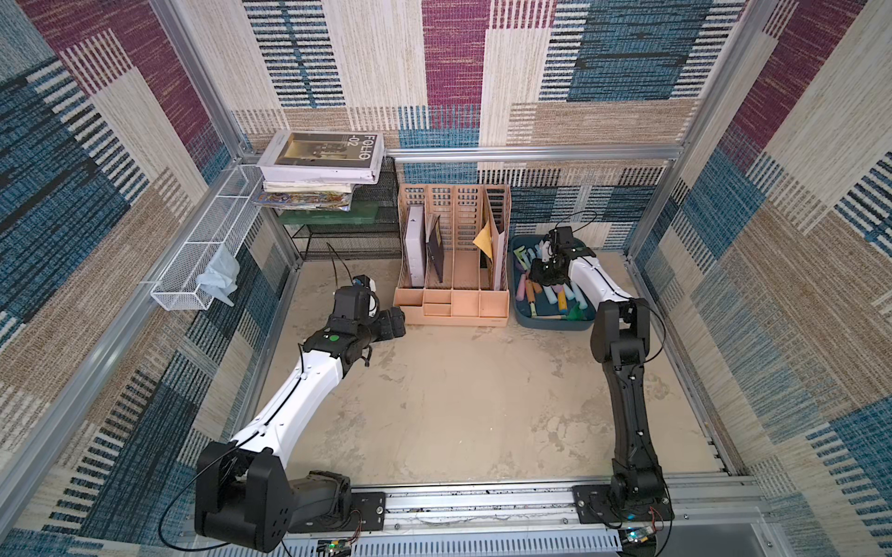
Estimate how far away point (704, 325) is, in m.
0.937
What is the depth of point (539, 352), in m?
1.001
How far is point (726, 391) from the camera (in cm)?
86.1
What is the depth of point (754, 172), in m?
0.762
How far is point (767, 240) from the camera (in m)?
0.738
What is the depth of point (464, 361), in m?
0.972
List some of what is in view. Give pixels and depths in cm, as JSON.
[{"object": "white book in organizer", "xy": [416, 238], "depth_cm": 98.4}, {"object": "pink plastic desk organizer", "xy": [455, 243], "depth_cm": 122.1}, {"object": "dark thin book", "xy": [436, 244], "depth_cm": 114.1}]
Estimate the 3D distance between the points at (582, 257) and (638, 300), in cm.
16.8
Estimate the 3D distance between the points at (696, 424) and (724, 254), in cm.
42.3
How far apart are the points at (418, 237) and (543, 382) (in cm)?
52.1
